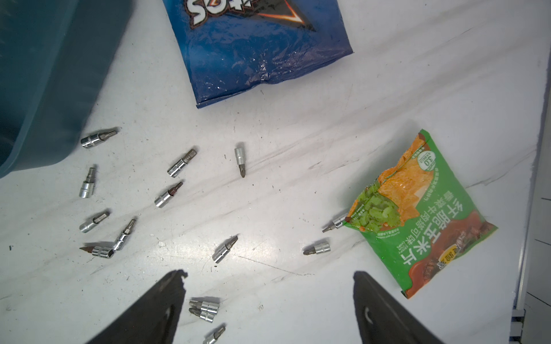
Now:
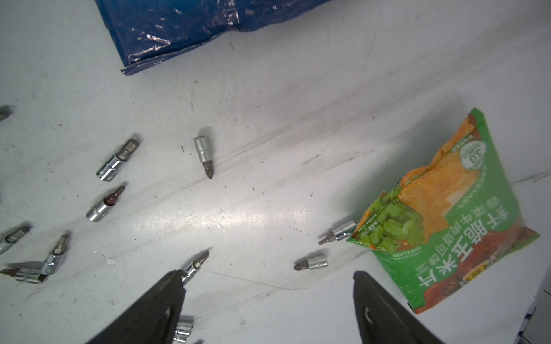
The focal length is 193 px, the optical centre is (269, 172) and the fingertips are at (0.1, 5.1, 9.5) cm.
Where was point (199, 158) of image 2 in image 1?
[237, 162]
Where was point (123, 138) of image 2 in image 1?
[186, 148]
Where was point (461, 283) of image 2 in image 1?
[438, 265]
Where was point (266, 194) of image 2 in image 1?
[282, 191]
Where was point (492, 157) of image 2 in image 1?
[442, 163]
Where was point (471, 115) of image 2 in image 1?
[420, 133]
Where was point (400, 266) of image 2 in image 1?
[385, 244]
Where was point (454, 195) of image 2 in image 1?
[419, 191]
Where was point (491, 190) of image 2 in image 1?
[445, 186]
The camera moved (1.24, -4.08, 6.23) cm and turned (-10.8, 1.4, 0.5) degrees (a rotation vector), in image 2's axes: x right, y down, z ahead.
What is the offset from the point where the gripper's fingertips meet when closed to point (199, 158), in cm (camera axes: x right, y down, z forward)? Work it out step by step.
Match in image 1: (237, 162)
Lens distortion: small
Corrected for the turn = (237, 162) rotated by (10.8, -1.4, -0.5) degrees = (231, 125)
Shift in y = 125 - 158 = -33 px
Pixels from centre = 125 - 172 = -47 px
Depth = (focal length * move down - pixels from centre * move ahead) / shift = (193 * (-4.08) - (-47) * 6.23) / (-33) = (-787.44 - (-292.81)) / (-33) = -494.63 / (-33) = 15.0 cm
Right of the camera = (x - centre x) * depth / focal length = (199 - 269) * 15.0 / 193 = -5.4 cm
Down from the camera = (y - centre y) * depth / focal length = (158 - 172) * 15.0 / 193 = -1.1 cm
Offset = (right, down, depth) - fingertips = (-5.4, -1.1, 15.0) - (0.1, 5.1, 9.5) = (-5.5, -6.2, 5.5) cm
Between the fingers? no
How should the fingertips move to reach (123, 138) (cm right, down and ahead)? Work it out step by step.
Match in image 1: (186, 148)
Lens distortion: small
Corrected for the turn = (186, 148) rotated by (10.8, -1.4, -0.5) degrees = (176, 110)
Shift in x = 176 - 123 = 53 px
Pixels from centre = 176 - 269 = -93 px
Depth = (focal length * move right - pixels from centre * move ahead) / shift = (193 * 1.24 - (-93) * 6.23) / 53 = (239.32 - (-579.39)) / 53 = 818.71 / 53 = 15.4 cm
Right of the camera ~ -11.6 cm
Down from the camera ~ -2.5 cm
Offset = (right, down, depth) - fingertips = (-11.6, -2.5, 15.4) - (0.1, 5.1, 9.5) = (-11.7, -7.6, 5.9) cm
Between the fingers? no
